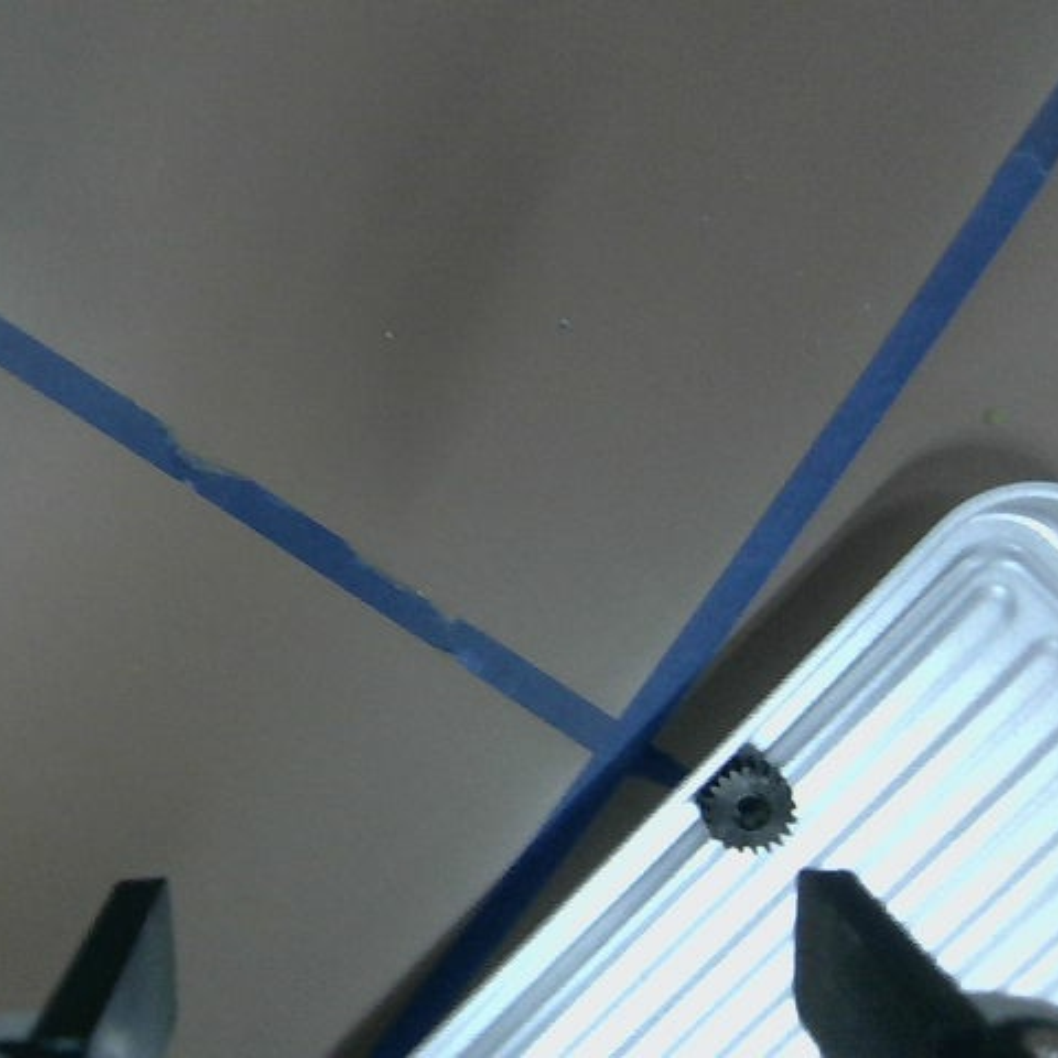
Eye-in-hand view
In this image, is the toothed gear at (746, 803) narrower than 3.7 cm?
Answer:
Yes.
